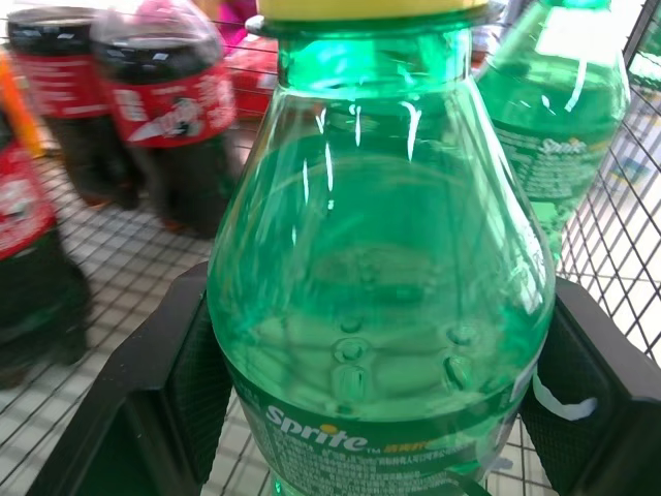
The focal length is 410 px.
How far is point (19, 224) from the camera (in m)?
0.150
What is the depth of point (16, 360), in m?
0.168
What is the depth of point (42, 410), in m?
0.181
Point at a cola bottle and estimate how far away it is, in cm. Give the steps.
Pixel: (170, 129)
Opposite edges: (120, 131), (233, 101)
Apparent size = √((233 − 120)² + (131 − 101)²) = 117 px
Real size ≈ 6.2 cm
Depth = focal length × real size ÷ apparent size = 410 × 6.2 ÷ 117 = 21.7 cm
